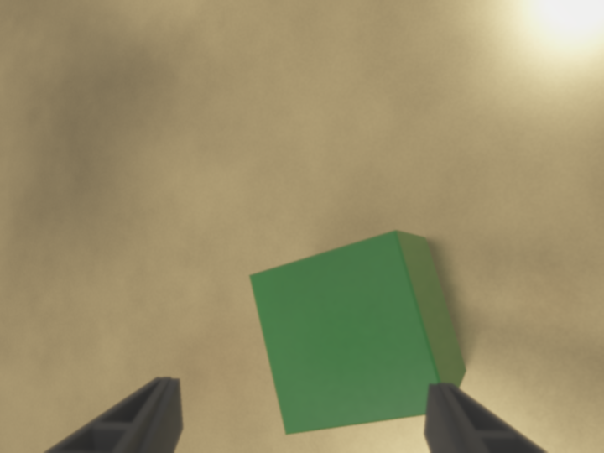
tool-frame planar gripper move to the block seen at <356, 333>: 13 mm right / 1 mm up
Up/down (gripper camera) from the gripper axis to the spot at pixel <367, 99>: up
the block seen at <356, 333> ahead of fingertips along the gripper's axis: 27 mm
lateral correction for the spot at pixel <27, 159>: left
left/right shift for the spot at pixel <367, 99>: 22 mm right
the spot at pixel <221, 398> lateral position vs fingertips: 34 mm left
depth to the spot at pixel <27, 159>: 244 mm
